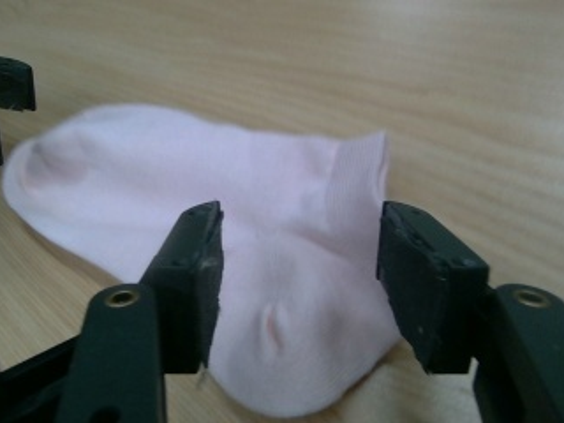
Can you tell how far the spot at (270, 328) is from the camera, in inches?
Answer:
3.8
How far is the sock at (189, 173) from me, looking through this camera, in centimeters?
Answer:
15.3
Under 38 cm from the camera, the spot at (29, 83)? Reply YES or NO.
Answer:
YES
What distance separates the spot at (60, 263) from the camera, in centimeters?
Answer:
14.8
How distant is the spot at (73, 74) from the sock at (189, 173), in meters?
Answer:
0.146
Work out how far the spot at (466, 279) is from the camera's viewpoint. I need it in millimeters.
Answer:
66
